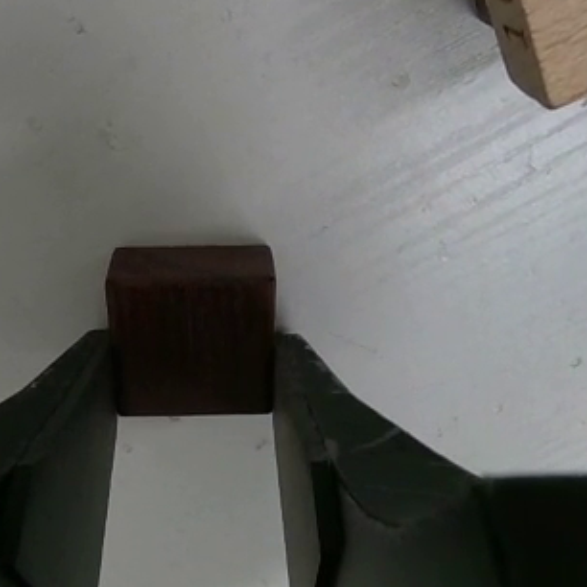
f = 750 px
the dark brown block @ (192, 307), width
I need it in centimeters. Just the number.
2.9

